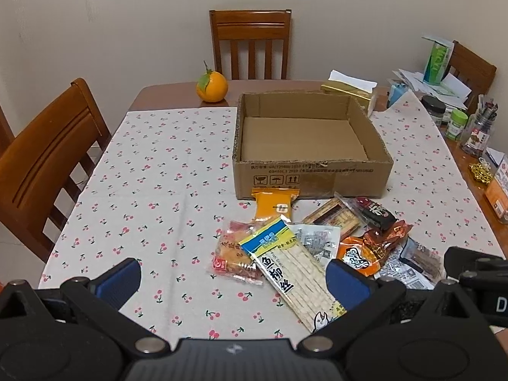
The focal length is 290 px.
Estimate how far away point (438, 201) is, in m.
0.434
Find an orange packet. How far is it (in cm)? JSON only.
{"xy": [274, 203], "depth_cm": 41.2}
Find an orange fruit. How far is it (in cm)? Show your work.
Pixel: (212, 87)
Opposite edges: (198, 79), (227, 92)
Apparent size = sqrt((227 - 198)**2 + (92 - 79)**2) = 32 px
True size ~ 7.8 cm
Distance = focal length * true size / apparent size = 290 * 7.8 / 32 = 70.7 cm
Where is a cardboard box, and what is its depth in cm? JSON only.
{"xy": [316, 143], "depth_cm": 54.1}
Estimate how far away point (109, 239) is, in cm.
40.8
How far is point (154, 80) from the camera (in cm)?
144.6
